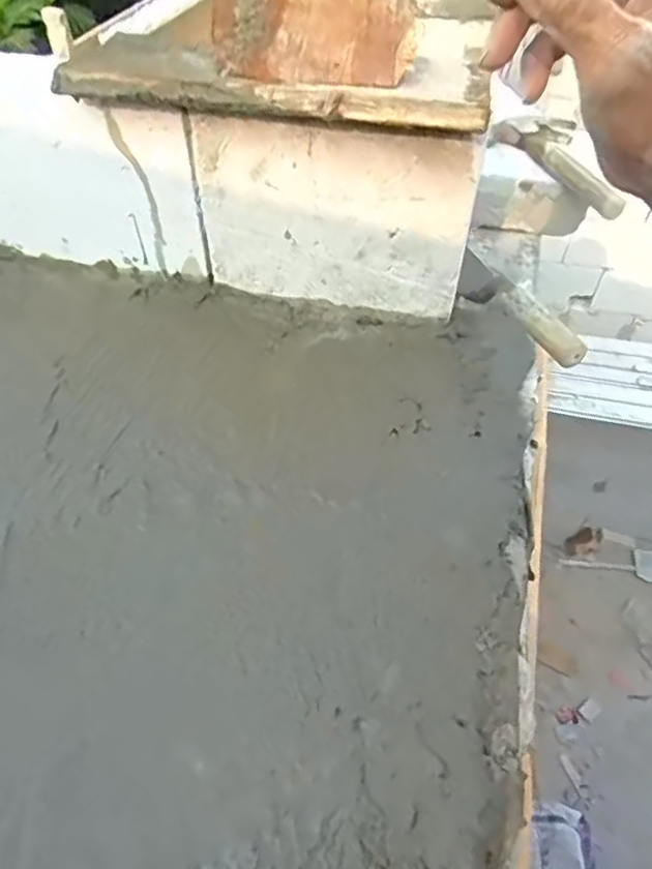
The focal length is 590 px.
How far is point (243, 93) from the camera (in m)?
0.41
